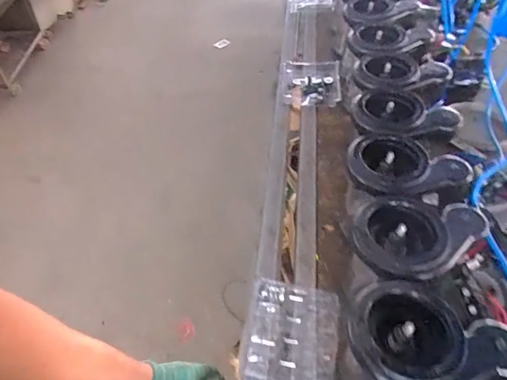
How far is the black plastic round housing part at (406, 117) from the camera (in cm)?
66.4
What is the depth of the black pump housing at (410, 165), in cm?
58.8
